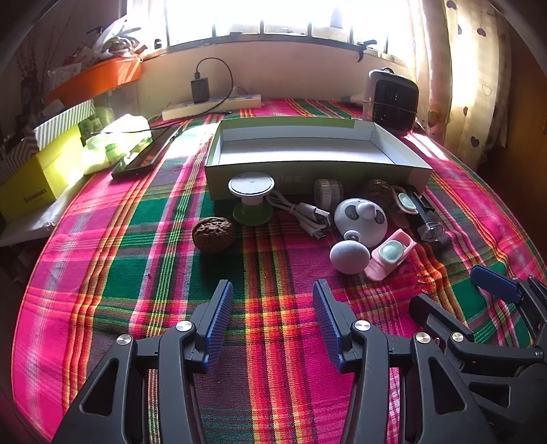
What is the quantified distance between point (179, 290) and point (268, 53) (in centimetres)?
63.8

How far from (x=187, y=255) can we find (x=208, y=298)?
4.0 centimetres

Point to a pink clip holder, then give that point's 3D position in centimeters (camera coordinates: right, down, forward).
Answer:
(390, 254), at (7.4, 1.4, 11.8)

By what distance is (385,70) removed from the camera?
30.3cm

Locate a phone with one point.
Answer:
(146, 153)

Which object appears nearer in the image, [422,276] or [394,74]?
[422,276]

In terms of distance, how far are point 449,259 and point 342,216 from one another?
0.112 m

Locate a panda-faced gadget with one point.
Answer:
[361,220]

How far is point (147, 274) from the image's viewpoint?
0.132 m

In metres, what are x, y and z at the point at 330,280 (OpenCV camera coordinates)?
(0.037, 0.032, 0.132)

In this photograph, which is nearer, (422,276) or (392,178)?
(422,276)

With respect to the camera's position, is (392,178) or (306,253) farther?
(392,178)

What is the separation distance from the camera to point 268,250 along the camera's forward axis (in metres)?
0.149

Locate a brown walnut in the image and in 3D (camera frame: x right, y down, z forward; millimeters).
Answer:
(214, 234), at (-38, 1, 131)

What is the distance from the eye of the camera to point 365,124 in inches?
10.99

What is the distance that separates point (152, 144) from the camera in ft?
0.985

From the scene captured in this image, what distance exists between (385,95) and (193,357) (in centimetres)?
45.3

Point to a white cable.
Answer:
(304, 213)

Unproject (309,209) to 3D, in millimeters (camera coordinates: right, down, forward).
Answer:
(27, -17, 156)

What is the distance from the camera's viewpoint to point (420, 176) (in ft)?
0.604

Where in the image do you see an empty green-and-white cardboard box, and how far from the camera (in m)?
(307, 169), 0.170 m

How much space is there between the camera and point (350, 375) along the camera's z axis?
0.289ft

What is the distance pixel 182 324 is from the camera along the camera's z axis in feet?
0.248
